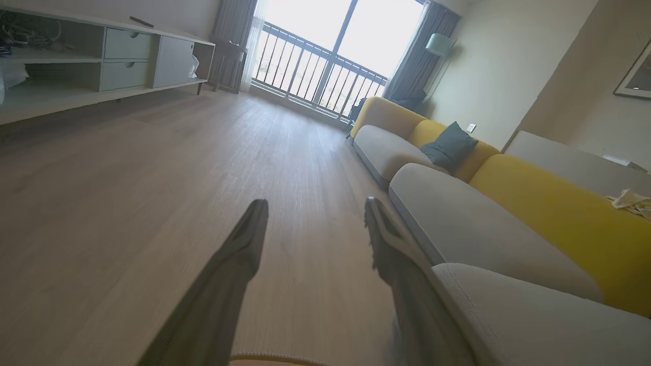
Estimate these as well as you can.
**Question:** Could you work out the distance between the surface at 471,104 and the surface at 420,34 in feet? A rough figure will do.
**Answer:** 4

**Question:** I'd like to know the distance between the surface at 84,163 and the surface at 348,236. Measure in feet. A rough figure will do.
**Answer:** 4

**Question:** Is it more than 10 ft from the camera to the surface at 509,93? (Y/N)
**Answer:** N

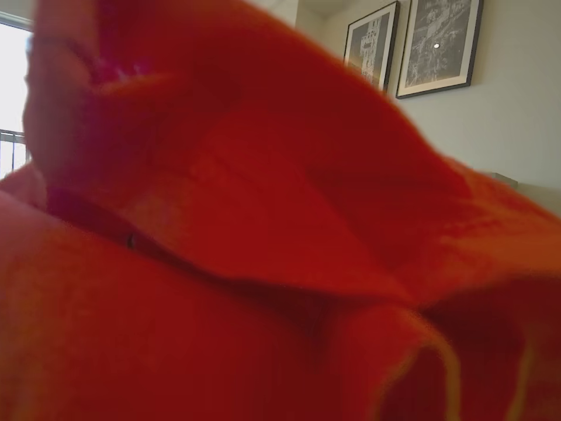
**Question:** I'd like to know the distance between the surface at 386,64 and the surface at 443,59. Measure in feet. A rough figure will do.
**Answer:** 1

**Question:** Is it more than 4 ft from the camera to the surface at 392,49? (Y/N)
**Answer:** Y

